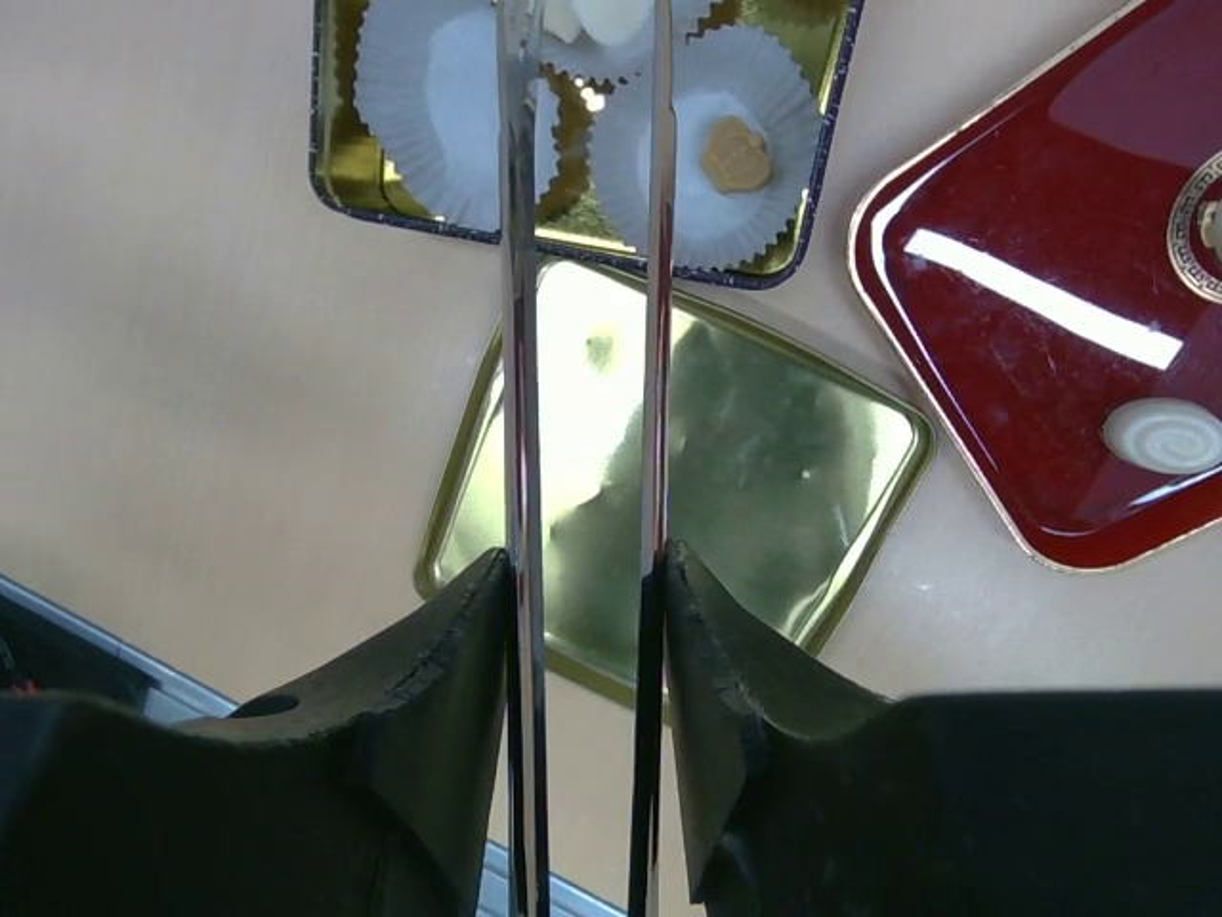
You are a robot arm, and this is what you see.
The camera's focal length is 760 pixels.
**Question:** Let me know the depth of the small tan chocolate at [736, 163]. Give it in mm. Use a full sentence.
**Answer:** The camera is separated from the small tan chocolate at [736, 163] by 260 millimetres.

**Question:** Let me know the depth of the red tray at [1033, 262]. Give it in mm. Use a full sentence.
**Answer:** The camera is separated from the red tray at [1033, 262] by 265 millimetres.

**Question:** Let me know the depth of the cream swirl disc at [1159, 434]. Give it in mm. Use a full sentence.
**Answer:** The camera is separated from the cream swirl disc at [1159, 434] by 261 millimetres.

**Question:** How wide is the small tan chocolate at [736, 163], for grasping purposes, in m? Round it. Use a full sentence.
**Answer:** The small tan chocolate at [736, 163] is roughly 0.02 metres across.

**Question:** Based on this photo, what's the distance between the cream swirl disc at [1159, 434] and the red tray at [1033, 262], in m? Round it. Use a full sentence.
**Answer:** The 3D distance between the cream swirl disc at [1159, 434] and the red tray at [1033, 262] comes to 0.07 metres.

